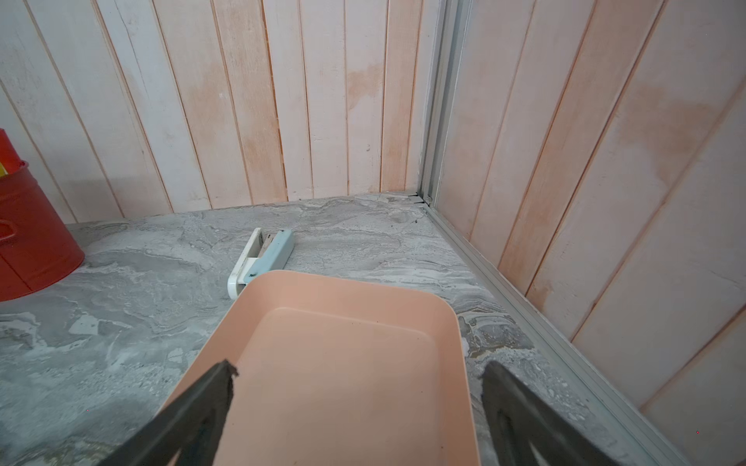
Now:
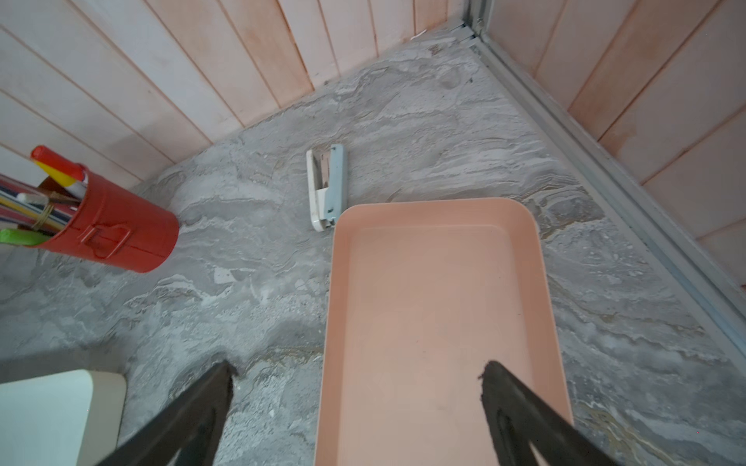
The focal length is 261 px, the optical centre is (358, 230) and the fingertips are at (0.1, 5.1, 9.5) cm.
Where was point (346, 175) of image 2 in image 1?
[285, 256]
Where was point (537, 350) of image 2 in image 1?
out of view
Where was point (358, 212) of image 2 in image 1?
[279, 276]
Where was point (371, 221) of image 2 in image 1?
[290, 293]
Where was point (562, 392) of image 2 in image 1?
out of view
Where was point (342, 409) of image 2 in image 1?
out of view
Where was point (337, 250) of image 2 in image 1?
[233, 310]
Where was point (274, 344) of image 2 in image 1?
[82, 434]
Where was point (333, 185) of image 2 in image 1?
[267, 256]
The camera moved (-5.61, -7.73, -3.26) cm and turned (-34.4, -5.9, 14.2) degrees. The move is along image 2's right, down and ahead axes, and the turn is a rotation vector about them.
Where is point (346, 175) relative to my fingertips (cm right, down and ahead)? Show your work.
In image 1: (285, 256)
Lens distortion: small, but non-square pixels can throw off triangulation
Depth ≈ 33.3 cm
Right of the camera ≈ -1.5 cm
Down from the camera ≈ -6.5 cm
From the fingertips = (right, down, depth) − fingertips = (-1.5, -6.5, 33.3) − (0.1, 5.1, 9.5) = (-1.6, -11.6, 23.8) cm
Would the fingertips close on that exact spot? no
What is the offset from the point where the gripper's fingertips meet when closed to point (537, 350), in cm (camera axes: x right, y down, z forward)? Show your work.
In image 1: out of view, so can't triangulate
Depth ≈ 22.0 cm
Right of the camera ≈ 15.2 cm
Down from the camera ≈ 9.5 cm
From the fingertips = (right, down, depth) − fingertips = (15.2, 9.5, 22.0) − (0.1, 5.1, 9.5) = (15.1, 4.4, 12.5) cm
Would the fingertips close on that exact spot? no
